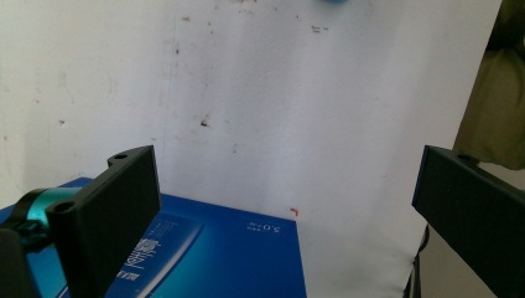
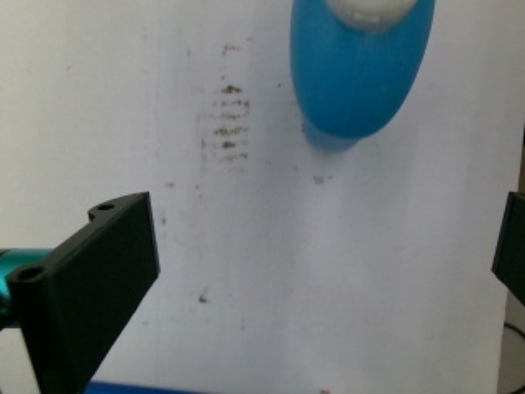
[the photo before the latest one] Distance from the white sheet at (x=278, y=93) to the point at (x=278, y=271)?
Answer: approximately 16.3 cm
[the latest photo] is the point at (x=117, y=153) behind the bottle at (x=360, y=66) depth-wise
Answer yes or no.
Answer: yes
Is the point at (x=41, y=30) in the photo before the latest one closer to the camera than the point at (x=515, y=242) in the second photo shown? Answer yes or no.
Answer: no
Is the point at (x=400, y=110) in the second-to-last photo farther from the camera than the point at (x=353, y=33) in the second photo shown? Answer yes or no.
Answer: yes
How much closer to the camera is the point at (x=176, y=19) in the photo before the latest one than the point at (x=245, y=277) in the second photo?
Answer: 4.8 cm
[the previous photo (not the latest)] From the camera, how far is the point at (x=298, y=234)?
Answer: approximately 30.2 cm
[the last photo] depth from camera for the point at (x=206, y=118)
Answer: approximately 30.3 cm
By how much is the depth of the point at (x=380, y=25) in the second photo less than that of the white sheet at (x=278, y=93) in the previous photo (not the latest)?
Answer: 11.2 cm
